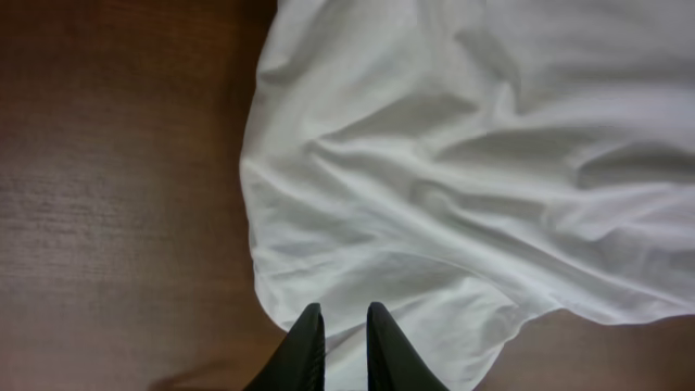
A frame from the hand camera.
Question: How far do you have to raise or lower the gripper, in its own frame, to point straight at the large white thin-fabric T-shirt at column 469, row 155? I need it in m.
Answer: up by 0.002

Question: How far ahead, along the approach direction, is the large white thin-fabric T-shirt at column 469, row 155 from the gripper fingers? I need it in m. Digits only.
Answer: 0.128

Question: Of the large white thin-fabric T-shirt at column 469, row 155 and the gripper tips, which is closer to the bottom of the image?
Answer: the gripper tips

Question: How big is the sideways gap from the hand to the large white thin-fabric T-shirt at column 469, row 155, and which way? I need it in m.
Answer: right by 0.072

